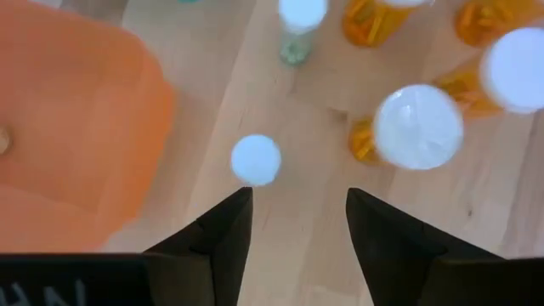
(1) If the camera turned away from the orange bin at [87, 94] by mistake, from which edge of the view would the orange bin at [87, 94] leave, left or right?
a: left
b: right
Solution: a: left
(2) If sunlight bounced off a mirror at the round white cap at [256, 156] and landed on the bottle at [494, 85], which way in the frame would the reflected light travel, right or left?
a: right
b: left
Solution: a: right
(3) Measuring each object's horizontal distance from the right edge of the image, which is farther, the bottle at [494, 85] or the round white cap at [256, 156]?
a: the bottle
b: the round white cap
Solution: b: the round white cap
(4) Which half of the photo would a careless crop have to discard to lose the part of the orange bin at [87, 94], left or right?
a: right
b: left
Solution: b: left
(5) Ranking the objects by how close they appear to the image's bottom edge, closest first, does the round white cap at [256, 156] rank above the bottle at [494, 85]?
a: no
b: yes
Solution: b: yes
